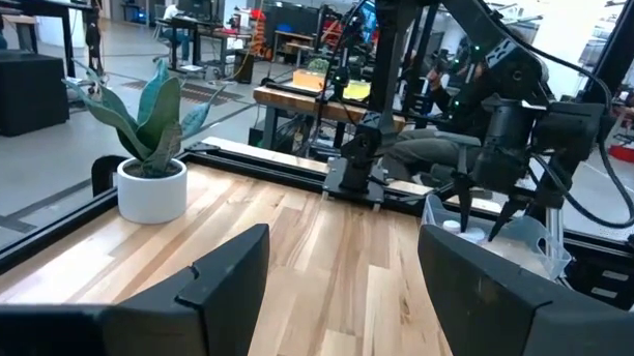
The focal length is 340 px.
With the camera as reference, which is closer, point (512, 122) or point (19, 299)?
point (19, 299)

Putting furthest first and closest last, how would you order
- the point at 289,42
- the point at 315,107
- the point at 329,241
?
the point at 289,42 > the point at 315,107 > the point at 329,241

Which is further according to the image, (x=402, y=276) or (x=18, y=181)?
(x=18, y=181)

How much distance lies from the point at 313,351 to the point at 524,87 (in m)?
0.463

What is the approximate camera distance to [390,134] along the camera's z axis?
659mm

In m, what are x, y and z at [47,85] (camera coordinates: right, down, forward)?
(-2.291, -0.786, 2.850)

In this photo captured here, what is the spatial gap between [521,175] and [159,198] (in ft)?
1.750

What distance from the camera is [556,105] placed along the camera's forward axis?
18.26 inches

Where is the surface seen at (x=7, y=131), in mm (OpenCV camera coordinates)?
(-2428, -361, 2635)

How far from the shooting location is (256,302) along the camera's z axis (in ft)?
0.296

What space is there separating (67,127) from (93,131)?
9.32 inches

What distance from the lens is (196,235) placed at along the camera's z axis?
51.4 centimetres

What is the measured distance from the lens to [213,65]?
522.4 cm

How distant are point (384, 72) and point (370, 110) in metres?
0.075

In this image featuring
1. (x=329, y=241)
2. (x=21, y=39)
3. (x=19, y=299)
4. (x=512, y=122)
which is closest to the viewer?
(x=19, y=299)

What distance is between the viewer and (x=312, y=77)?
2.152 m

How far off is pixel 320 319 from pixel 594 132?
17.10 inches

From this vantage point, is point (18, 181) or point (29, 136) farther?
point (29, 136)

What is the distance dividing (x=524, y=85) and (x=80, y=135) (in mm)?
3435

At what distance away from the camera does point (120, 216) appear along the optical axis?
52.2 cm

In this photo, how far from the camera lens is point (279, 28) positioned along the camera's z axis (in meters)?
4.687

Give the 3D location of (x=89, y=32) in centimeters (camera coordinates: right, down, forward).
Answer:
(-249.4, -159.5, 368.7)

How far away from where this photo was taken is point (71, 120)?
10.569ft
